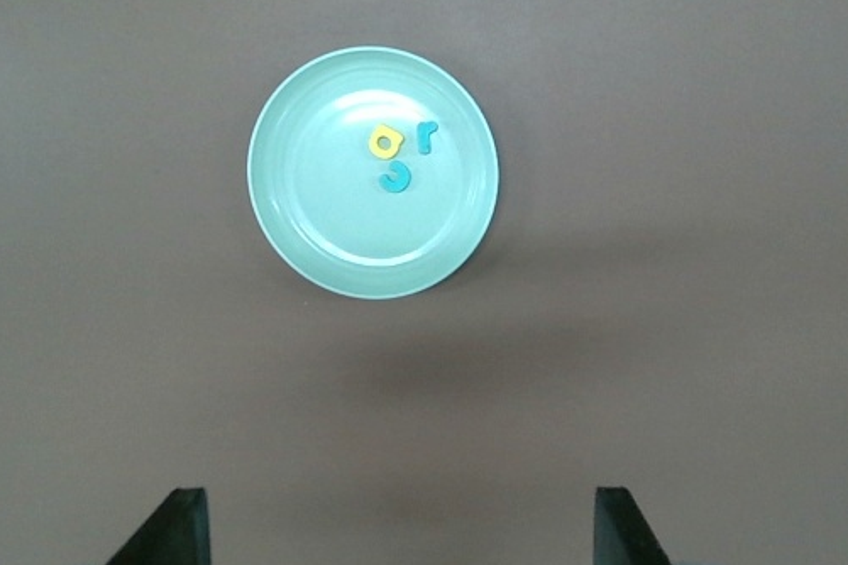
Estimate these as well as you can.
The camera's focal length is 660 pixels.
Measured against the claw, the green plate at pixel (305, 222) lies left.
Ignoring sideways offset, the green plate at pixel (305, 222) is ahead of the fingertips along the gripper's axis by 14.8 in.
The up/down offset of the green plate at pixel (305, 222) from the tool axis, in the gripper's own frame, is 2.2 in up.
